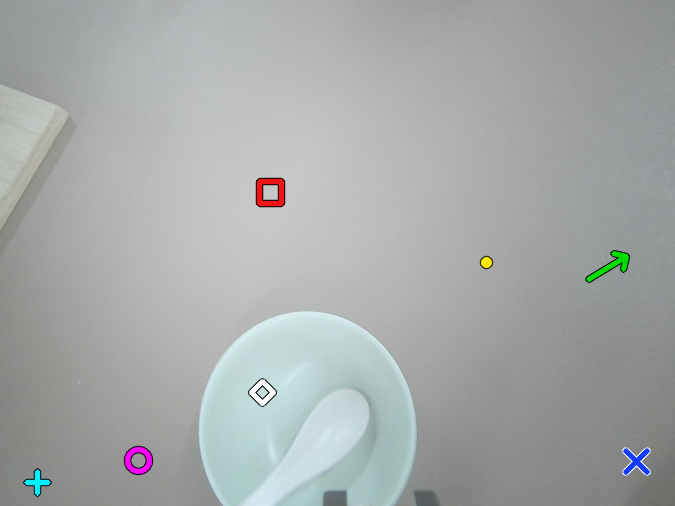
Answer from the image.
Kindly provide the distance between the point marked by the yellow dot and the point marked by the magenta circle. about 298 millimeters
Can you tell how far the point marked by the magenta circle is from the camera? about 369 millimeters
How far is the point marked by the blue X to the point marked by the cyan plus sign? about 429 millimeters
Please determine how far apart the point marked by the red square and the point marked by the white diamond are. about 161 millimeters
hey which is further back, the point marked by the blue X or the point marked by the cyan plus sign the point marked by the cyan plus sign
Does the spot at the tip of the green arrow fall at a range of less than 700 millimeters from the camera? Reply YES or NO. YES
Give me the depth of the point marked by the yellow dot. about 355 millimeters
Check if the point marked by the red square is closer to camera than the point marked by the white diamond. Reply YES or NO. NO
